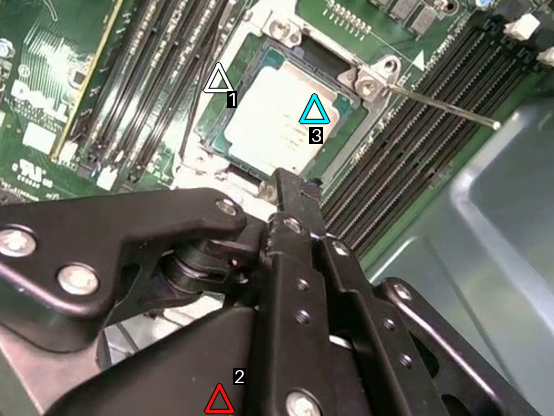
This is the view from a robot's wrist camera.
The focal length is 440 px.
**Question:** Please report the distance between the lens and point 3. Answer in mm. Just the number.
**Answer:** 200

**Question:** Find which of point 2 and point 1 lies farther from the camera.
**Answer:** point 1

